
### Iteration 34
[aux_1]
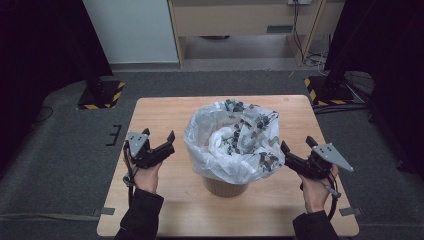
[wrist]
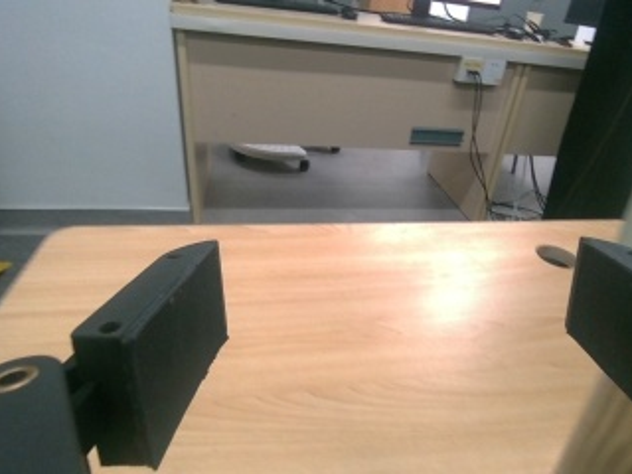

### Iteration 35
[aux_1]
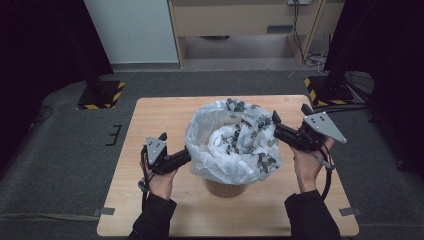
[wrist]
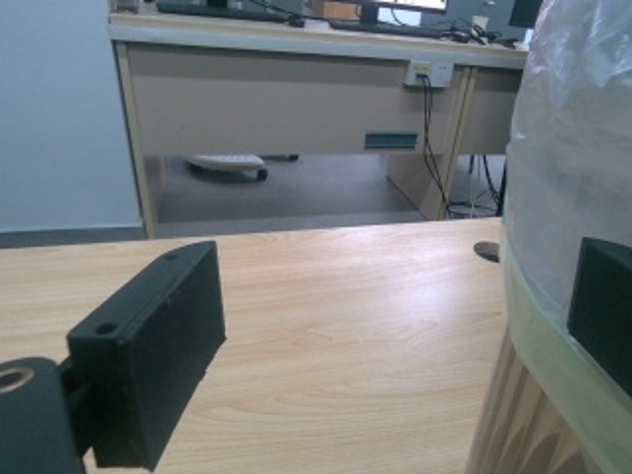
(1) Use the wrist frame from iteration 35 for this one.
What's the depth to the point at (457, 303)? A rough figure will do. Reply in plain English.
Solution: The camera depth at the point at (457, 303) is 16 inches.
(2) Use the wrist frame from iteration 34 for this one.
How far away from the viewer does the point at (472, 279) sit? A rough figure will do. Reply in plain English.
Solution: The range from the camera to the point at (472, 279) is 17 inches.
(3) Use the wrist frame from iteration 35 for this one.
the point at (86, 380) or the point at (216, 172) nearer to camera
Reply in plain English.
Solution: Of the point at (86, 380) and the point at (216, 172), the shallower in depth is the point at (86, 380).
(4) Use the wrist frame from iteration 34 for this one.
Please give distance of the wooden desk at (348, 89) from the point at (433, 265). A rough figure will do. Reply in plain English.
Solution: The distance separating the wooden desk at (348, 89) and the point at (433, 265) is roughly 44 inches.
